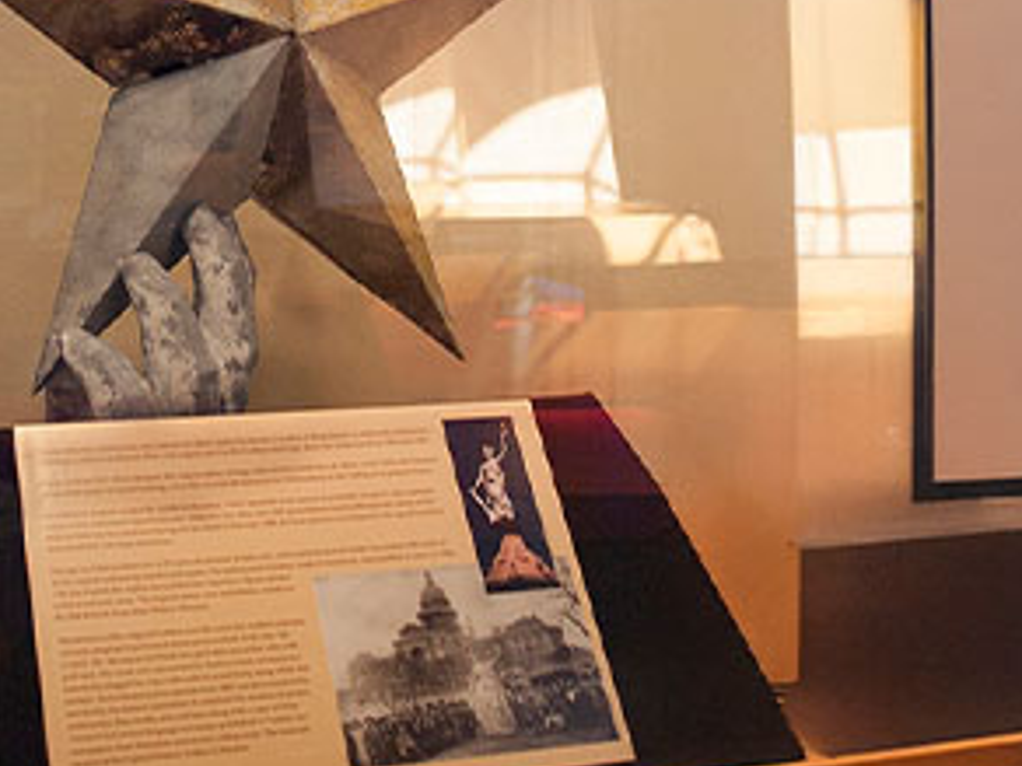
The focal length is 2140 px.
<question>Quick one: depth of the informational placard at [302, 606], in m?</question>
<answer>I'd say 1.70 m.</answer>
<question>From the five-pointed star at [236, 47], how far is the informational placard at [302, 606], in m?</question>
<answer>Close to 0.50 m.</answer>
